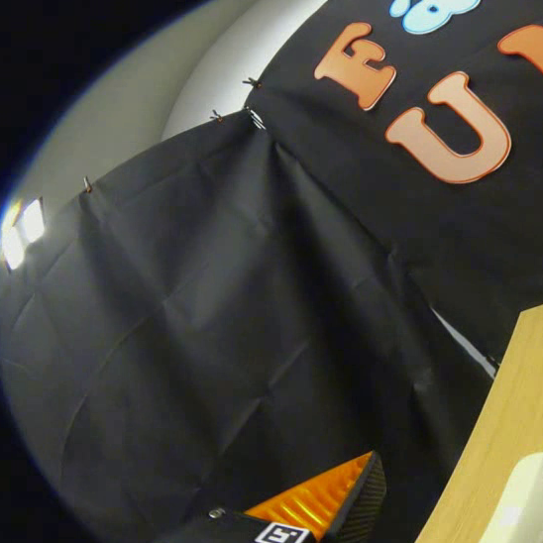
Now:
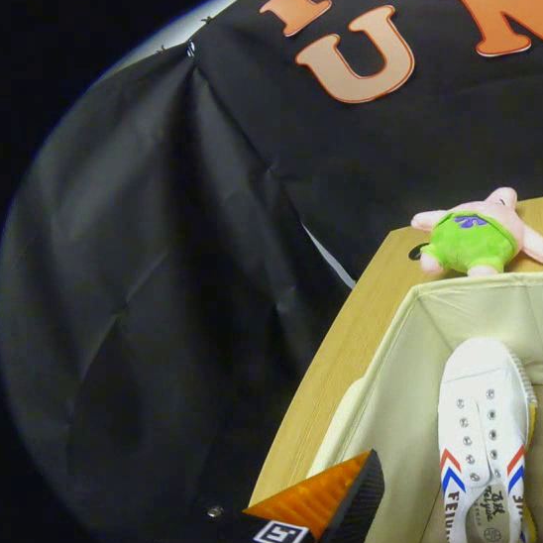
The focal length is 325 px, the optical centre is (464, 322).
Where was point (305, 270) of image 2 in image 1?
[438, 350]
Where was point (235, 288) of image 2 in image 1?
[374, 371]
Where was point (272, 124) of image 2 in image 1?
[382, 210]
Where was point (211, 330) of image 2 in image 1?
[354, 411]
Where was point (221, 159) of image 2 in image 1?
[338, 247]
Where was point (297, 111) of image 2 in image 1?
[404, 196]
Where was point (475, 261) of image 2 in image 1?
out of view
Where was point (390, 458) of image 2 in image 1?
out of view
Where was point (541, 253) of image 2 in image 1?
out of view
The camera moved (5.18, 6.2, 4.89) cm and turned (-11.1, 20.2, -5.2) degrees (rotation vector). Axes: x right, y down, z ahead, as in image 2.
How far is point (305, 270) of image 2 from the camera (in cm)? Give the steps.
Match in image 1: (438, 350)
Lens distortion: too large to triangulate
Depth ~ 88.9 cm
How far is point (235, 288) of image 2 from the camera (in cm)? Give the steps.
Match in image 1: (374, 371)
Lens distortion: too large to triangulate
Depth ~ 68.6 cm
